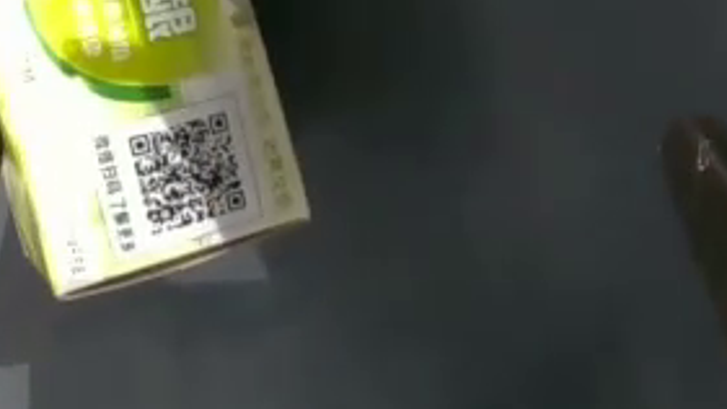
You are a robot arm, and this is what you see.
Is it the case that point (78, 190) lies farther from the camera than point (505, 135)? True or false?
false
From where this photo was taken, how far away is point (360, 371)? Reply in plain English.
Around 19 cm.
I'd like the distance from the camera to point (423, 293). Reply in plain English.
20 cm.
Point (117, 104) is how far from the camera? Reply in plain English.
Looks like 11 cm.
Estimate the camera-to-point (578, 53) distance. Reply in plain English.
The depth is 22 cm.
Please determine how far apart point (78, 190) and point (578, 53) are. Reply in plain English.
approx 14 cm
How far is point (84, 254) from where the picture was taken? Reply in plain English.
It's about 11 cm away.
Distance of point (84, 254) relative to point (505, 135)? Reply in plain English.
Roughly 12 cm.
